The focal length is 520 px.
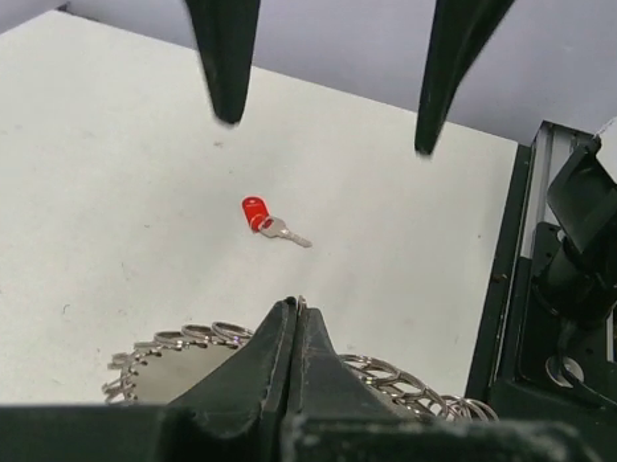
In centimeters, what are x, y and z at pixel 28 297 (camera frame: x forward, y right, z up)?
(42.1, -22.8, -5.4)

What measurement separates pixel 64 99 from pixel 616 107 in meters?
0.664

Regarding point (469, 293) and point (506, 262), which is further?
point (506, 262)

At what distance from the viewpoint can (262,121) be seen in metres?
0.633

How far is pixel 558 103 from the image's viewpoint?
2.135ft

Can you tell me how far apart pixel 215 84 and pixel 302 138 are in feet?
1.420

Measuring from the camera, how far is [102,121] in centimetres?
60.7

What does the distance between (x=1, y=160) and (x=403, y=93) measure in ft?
1.624

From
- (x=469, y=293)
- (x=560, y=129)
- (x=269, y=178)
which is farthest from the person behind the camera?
(x=560, y=129)

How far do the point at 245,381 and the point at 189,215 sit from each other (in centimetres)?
43.2

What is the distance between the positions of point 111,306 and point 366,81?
1.558ft

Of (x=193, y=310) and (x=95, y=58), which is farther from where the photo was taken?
(x=95, y=58)

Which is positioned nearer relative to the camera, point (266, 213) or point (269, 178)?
point (266, 213)

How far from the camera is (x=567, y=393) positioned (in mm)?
389

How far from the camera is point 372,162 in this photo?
591mm

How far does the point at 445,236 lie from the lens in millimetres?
514

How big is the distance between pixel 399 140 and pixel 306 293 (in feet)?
0.865

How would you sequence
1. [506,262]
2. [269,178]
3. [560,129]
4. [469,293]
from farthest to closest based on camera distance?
[560,129] → [269,178] → [506,262] → [469,293]

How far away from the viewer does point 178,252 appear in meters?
0.470

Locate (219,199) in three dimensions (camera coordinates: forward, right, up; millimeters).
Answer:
(525, -89, 31)

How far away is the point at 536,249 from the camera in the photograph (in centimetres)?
49.7

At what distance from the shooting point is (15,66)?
0.677m

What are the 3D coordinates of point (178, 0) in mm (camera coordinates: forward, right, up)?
(767, -188, 332)
